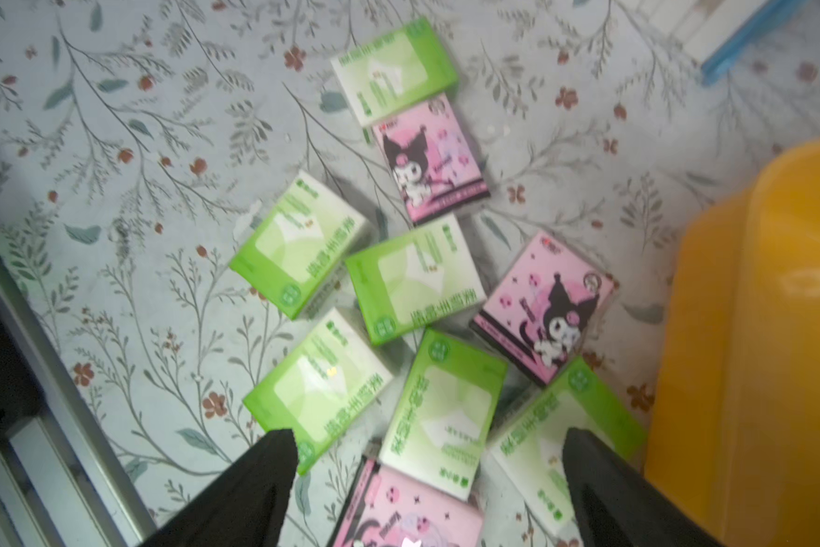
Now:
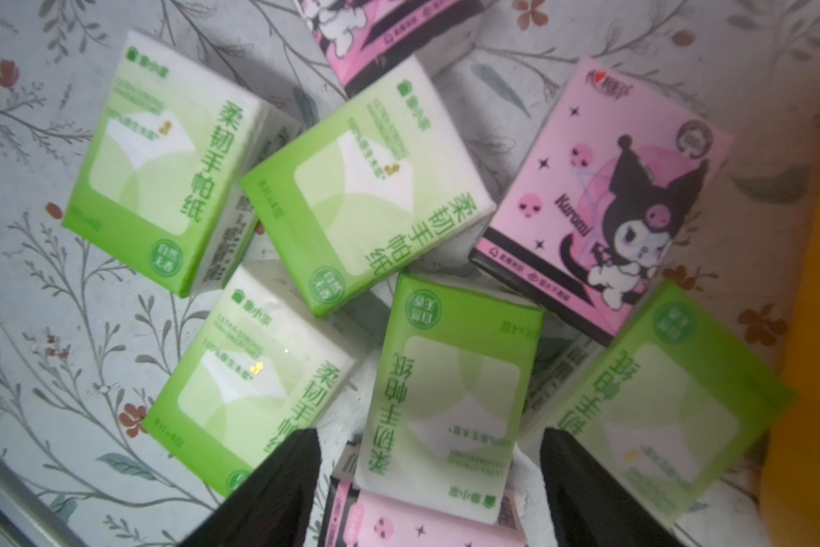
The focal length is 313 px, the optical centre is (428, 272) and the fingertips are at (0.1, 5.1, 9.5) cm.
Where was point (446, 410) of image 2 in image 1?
[445, 415]
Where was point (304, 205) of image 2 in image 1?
[380, 279]
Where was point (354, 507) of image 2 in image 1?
[375, 477]
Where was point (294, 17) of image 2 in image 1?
[384, 172]
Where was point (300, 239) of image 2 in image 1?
[374, 297]
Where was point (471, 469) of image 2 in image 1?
[455, 458]
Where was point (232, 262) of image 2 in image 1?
[318, 304]
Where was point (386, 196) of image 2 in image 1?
[427, 282]
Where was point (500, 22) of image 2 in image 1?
[499, 196]
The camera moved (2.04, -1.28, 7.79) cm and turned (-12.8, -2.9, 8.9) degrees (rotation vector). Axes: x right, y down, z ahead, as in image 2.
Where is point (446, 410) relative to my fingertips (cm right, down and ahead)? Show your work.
Match in image 1: (445, 415)
Lens distortion: small, but non-square pixels can throw off triangulation
Depth by eye ≈ 10.6 cm
Right of the camera ≈ 0.6 cm
Down from the camera ≈ 4.4 cm
Offset = (right, down, depth) − fingertips = (0.6, 4.4, 10.6) − (0.1, 5.1, 9.5) = (0.5, -0.7, 1.1) cm
Between the fingers? maybe
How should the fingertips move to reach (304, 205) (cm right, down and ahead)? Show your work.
Match in image 1: (380, 279)
Lens distortion: small
Without the rotation = (380, 279) rotated by (12.8, 2.9, -8.9) degrees = (392, 215)
Parallax in x = 392 − 304 = 88 px
Pixels from centre = 392 − 428 = -36 px
Depth = (focal length × move right − pixels from centre × move ahead) ÷ parallax = (313 × 2.04 − (-36) × 7.79) ÷ 88 = (638.52 − (-280.44)) ÷ 88 = 918.96 ÷ 88 = 10.4 cm
Right of the camera = (x − centre x) × depth ÷ focal length = (304 − 428) × 10.4 ÷ 313 = -4.1 cm
Down from the camera = (y − centre y) × depth ÷ focal length = (205 − 272) × 10.4 ÷ 313 = -2.2 cm
Offset = (right, down, depth) − fingertips = (-4.1, -2.2, 10.4) − (0.1, 5.1, 9.5) = (-4.2, -7.3, 0.9) cm
Between the fingers? no
